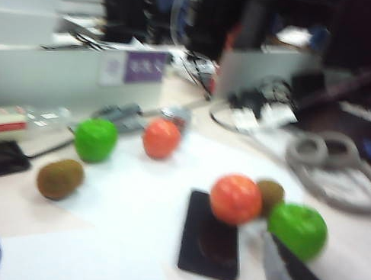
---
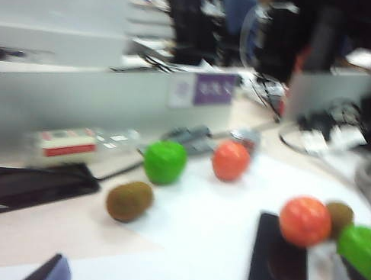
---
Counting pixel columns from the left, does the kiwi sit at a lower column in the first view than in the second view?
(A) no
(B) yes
(B) yes
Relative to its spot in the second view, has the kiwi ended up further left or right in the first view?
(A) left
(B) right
(A) left
